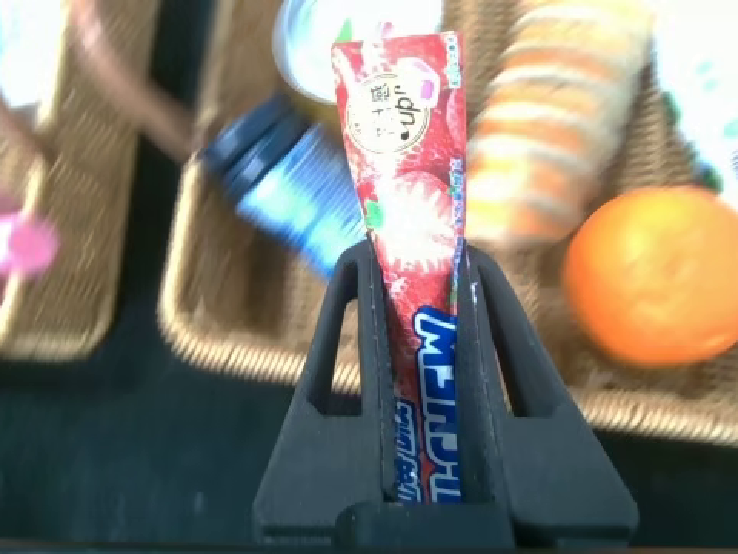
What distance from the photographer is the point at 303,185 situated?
0.669 feet

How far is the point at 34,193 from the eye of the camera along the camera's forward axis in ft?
0.748

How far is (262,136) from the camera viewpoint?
19.9 cm

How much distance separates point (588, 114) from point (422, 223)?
0.150 metres

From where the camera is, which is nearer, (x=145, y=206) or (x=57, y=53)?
(x=57, y=53)

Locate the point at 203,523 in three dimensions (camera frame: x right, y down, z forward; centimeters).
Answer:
(-8.6, 12.8, 25.7)

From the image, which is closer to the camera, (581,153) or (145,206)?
(581,153)

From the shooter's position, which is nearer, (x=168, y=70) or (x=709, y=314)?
(x=709, y=314)

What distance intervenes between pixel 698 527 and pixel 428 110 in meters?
0.232

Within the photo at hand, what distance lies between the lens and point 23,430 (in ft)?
0.934

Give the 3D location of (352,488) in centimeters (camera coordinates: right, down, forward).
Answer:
(-0.2, 2.8, 6.5)

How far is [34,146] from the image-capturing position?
21.9cm

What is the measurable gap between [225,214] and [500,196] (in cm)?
12.6

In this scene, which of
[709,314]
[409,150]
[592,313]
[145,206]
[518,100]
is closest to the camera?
[409,150]

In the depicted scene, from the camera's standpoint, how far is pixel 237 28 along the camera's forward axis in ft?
0.763

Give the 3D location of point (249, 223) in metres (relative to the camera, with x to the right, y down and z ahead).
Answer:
(-0.062, -0.028, 0.261)

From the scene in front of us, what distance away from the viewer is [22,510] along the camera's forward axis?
10.88 inches

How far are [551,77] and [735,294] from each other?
113 millimetres

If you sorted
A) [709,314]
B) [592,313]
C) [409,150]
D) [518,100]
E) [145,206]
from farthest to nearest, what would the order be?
[145,206] → [518,100] → [592,313] → [709,314] → [409,150]

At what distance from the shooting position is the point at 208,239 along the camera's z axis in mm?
224

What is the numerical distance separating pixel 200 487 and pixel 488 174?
21.3 centimetres

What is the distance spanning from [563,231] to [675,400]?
0.328 ft

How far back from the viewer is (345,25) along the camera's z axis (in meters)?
0.184
